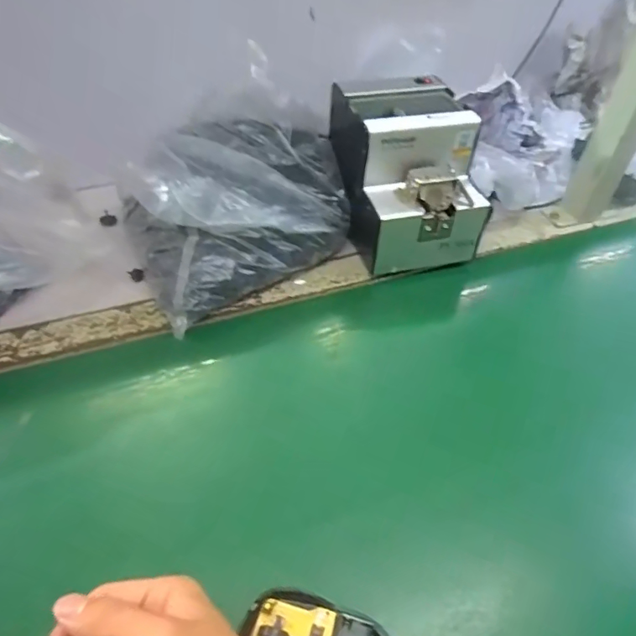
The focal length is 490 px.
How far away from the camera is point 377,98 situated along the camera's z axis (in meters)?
0.540

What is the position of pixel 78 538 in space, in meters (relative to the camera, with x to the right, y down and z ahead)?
(-0.311, 0.286, 0.642)

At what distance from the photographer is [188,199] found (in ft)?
1.555

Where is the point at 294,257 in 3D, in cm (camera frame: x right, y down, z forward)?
(-2.4, -6.4, 52.3)

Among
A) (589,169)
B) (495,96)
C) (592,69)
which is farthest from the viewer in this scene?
(592,69)

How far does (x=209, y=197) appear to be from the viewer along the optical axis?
0.483 metres

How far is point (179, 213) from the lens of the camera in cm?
45.5

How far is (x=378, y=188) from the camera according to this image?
52.3cm

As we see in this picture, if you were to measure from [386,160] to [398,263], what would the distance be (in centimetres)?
10.9

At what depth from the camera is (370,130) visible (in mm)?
485

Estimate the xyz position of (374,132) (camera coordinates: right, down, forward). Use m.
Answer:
(0.056, -0.183, 0.488)

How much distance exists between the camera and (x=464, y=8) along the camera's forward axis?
0.731 metres

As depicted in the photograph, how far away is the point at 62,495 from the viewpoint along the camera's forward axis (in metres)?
0.621

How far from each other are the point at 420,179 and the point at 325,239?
0.377 feet

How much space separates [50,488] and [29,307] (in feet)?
0.793

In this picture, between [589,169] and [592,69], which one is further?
[592,69]

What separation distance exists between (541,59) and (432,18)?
17.9 cm

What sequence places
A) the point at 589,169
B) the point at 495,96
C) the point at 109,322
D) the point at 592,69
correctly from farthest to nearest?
1. the point at 592,69
2. the point at 495,96
3. the point at 589,169
4. the point at 109,322

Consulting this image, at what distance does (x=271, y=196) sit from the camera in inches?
19.28

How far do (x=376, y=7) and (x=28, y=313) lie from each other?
2.061 ft

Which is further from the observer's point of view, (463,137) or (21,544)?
(21,544)

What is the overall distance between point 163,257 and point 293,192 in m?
0.148
